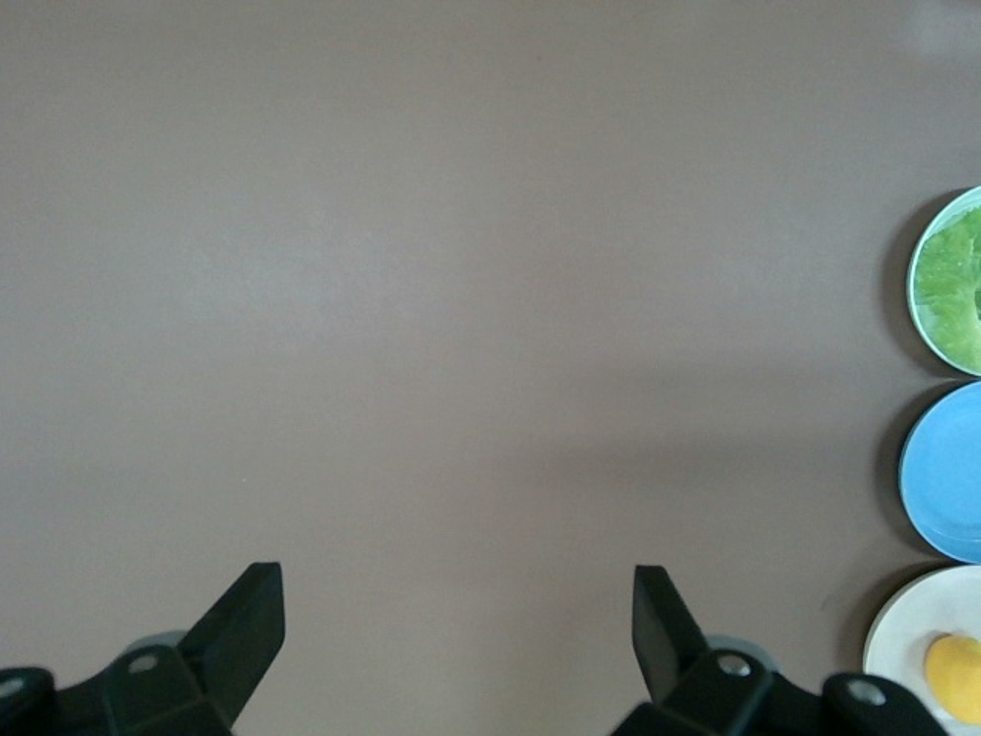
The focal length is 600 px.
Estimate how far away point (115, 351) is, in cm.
61.5
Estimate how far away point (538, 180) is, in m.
0.603
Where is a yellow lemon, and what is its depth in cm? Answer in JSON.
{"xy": [952, 655], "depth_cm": 62.0}
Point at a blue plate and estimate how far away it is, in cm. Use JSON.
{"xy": [941, 453], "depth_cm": 62.9}
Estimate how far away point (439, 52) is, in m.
0.591
